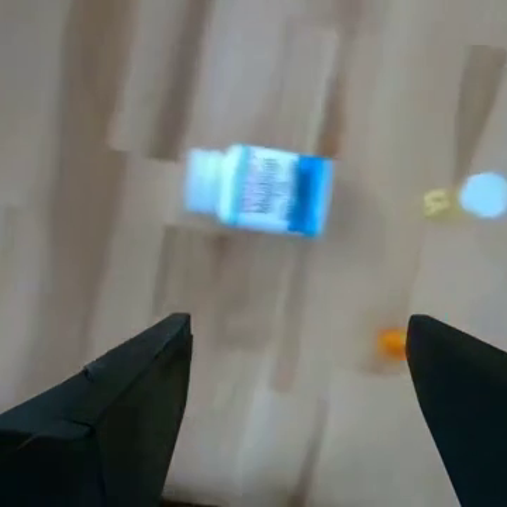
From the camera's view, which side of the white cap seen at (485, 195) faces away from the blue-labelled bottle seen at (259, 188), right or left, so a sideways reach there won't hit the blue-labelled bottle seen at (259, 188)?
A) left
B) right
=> B
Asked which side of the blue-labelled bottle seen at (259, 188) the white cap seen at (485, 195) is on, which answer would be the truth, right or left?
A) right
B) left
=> A
